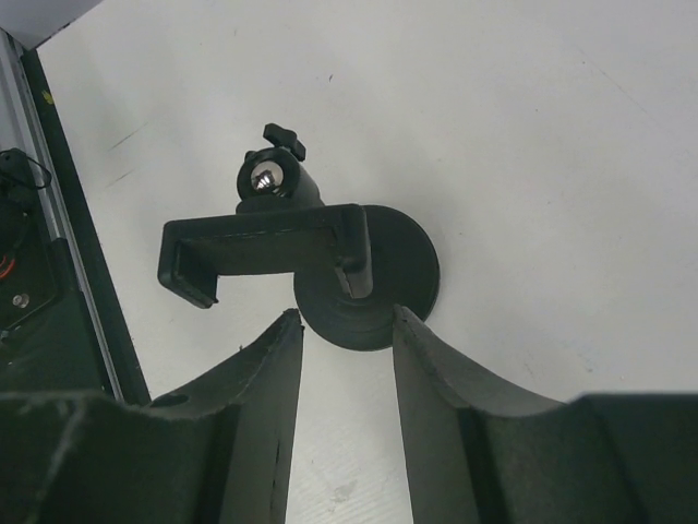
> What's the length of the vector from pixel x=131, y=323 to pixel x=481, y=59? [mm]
378 mm
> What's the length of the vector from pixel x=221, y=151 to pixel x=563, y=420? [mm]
408 mm
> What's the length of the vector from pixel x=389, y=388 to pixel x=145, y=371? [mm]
208 mm
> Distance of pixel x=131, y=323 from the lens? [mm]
374 mm
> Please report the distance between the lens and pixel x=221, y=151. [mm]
400 mm
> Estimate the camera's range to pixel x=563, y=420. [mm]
37 mm
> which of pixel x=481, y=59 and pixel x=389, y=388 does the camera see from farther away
pixel x=481, y=59
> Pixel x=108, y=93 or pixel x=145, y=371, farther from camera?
pixel x=108, y=93
